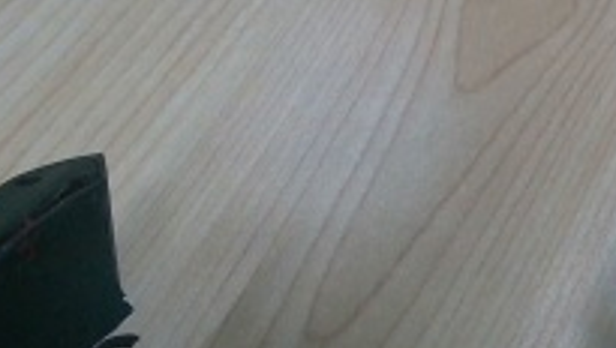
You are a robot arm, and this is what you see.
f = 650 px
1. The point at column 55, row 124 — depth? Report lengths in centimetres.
14.2cm.
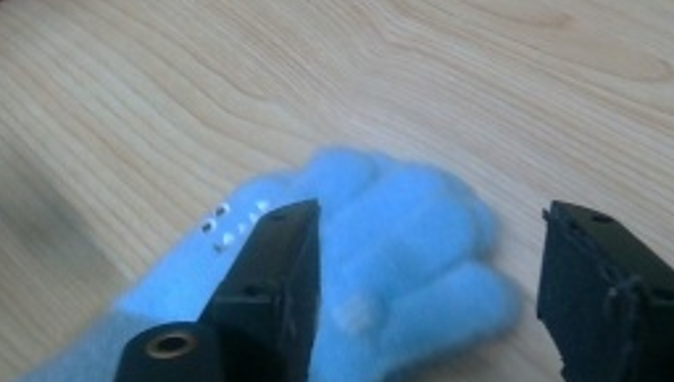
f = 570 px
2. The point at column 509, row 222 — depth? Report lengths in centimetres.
17.2cm.
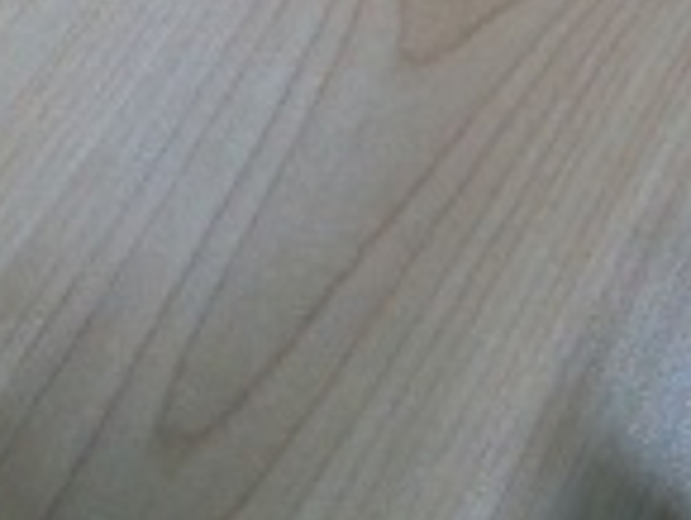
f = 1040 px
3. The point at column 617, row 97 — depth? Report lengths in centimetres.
13.7cm.
